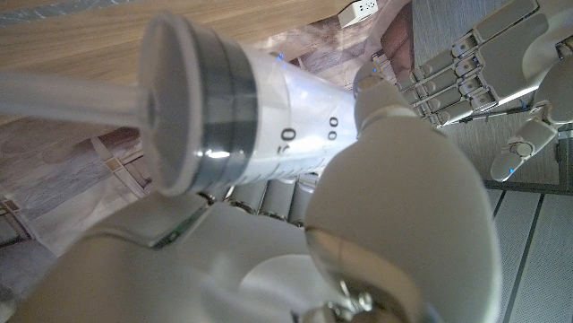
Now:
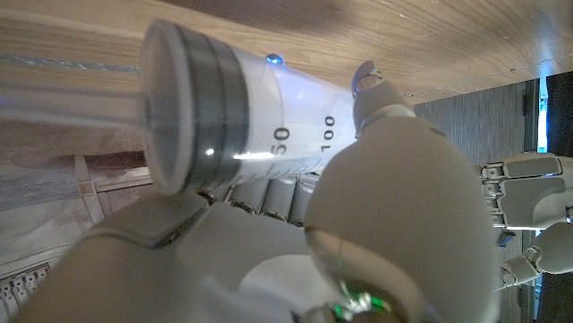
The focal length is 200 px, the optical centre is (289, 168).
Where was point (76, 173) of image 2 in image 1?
[99, 154]
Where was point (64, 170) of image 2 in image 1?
[88, 154]
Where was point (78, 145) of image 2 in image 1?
[88, 129]
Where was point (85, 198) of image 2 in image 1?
[117, 173]
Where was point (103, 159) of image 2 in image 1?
[115, 134]
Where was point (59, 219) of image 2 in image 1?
[106, 198]
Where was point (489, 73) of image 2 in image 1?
out of view
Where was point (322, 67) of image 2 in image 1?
out of view
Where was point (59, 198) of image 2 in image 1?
[97, 181]
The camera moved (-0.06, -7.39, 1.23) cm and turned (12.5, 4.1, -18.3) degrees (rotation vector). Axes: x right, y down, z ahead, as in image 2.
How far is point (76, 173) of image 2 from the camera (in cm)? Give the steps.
In image 1: (99, 154)
Lens distortion: small
Without the rotation = (99, 154) rotated by (-12.5, -4.1, 18.3) degrees = (83, 133)
Shift in y = 133 − 173 = -40 px
Pixels from centre = 133 − 168 = -35 px
Depth = (focal length × move down − pixels from centre × move ahead) / shift = (200 × (-7.39) − (-35) × 1.23) / (-40) = (-1478 − (-43.05)) / (-40) = -1434.95 / (-40) = 35.9 cm
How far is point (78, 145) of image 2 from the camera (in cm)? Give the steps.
In image 1: (88, 129)
Lens distortion: small
Without the rotation = (88, 129) rotated by (-12.5, -4.1, 18.3) degrees = (86, 107)
Shift in y = 107 − 145 = -38 px
Pixels from centre = 107 − 168 = -61 px
Depth = (focal length × move down − pixels from centre × move ahead) / shift = (200 × (-7.39) − (-61) × 1.23) / (-38) = (-1478 − (-75.03)) / (-38) = -1402.97 / (-38) = 36.9 cm
